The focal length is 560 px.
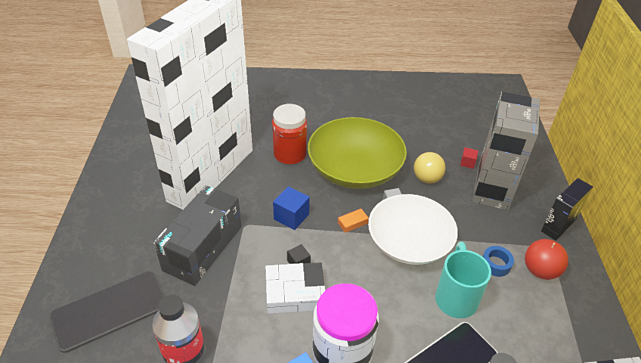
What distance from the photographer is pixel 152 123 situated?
0.857m

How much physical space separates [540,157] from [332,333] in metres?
0.623

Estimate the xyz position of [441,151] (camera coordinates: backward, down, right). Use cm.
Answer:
(-110.2, -5.8, 23.6)

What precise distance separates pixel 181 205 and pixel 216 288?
0.181 meters

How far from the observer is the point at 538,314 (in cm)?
84.6

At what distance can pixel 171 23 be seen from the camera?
79.3 cm

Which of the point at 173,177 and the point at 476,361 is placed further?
the point at 173,177

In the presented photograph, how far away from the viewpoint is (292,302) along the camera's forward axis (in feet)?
2.684

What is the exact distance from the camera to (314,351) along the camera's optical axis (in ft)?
2.520

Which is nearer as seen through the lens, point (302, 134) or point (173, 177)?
point (173, 177)

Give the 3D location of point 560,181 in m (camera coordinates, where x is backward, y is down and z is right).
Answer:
(-1.052, -0.001, 0.448)

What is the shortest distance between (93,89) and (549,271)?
209.7cm

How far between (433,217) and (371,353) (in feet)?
0.936

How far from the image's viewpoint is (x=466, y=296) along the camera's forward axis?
79.6 centimetres

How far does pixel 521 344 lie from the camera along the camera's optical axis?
31.88 inches

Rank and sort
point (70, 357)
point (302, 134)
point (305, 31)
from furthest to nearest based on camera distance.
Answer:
point (305, 31) → point (302, 134) → point (70, 357)

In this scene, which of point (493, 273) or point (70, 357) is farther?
point (493, 273)

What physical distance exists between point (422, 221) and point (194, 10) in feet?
1.630

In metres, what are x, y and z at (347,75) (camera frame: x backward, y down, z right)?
(-1.279, -0.241, 0.061)

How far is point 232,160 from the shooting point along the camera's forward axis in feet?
3.388

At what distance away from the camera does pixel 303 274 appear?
0.851 metres

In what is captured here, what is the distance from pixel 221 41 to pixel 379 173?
1.234 ft

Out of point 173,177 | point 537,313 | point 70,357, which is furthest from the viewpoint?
point 173,177
